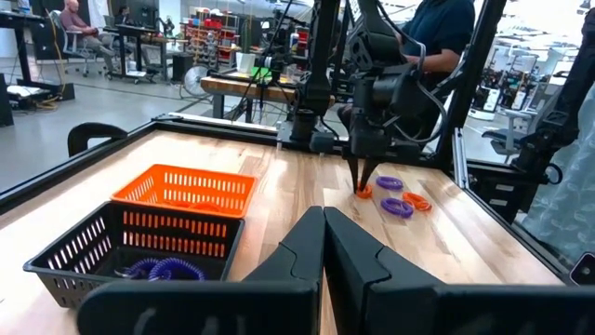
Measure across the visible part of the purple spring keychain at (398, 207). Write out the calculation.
True size ≈ 5.7 cm
Edges: (381, 201), (412, 213)
Size in pixels = sqrt((412 - 381)^2 + (213 - 201)^2) = 33 px
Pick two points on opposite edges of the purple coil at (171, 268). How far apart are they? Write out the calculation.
True size ≈ 4.5 cm
Edges: (153, 268), (199, 269)
Size in pixels = sqrt((199 - 153)^2 + (269 - 268)^2) = 46 px
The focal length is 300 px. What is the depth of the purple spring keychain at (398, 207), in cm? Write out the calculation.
Distance from the camera = focal length * true size / size in pixels = 300 * 5.7 / 33 = 51.8 cm
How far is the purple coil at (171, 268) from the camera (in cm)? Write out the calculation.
Distance from the camera = focal length * true size / size in pixels = 300 * 4.5 / 46 = 29.3 cm
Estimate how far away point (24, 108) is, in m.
2.634
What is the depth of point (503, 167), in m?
0.736
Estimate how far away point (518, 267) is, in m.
0.426
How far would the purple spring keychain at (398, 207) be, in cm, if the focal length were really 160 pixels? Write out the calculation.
Distance from the camera = focal length * true size / size in pixels = 160 * 5.7 / 33 = 27.6 cm
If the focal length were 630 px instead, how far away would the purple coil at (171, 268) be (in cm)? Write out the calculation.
Distance from the camera = focal length * true size / size in pixels = 630 * 4.5 / 46 = 61.6 cm
